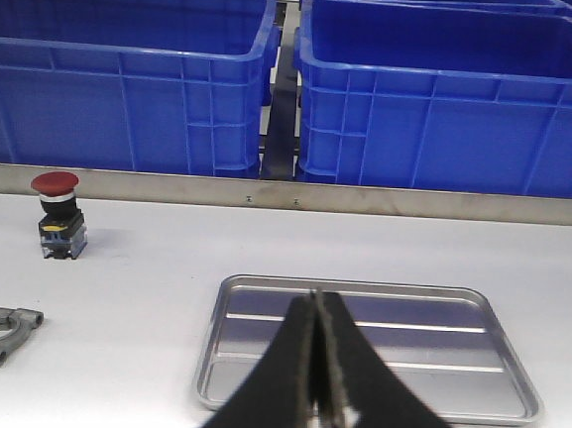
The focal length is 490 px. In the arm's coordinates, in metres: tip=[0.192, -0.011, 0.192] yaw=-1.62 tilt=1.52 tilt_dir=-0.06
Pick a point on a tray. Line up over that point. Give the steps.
Tray: pixel (509, 369)
Where the gripper would land: below the picture
Error right in the picture ≈ 0.154 m
Error up in the picture ≈ 0.194 m
Picture right, in the arm's axes = (cos(yaw), sin(yaw)) = (cos(-1.62), sin(-1.62)) = (-0.049, -0.999)
Picture up, in the arm's axes = (-sin(yaw), cos(yaw)) = (0.999, -0.049)
Move = error right × picture right + error up × picture up = 0.154 × (-0.049, -0.999) + 0.194 × (0.999, -0.049) = (0.186, -0.163) m
Goal = tip + move = (0.192, -0.011) + (0.186, -0.163) = (0.378, -0.174) m
Distance to move = √(0.186² + (-0.163)²) = 0.247 m
Lined up before the move (within 0.02 m)? 0.247 ≥ 0.02, so no
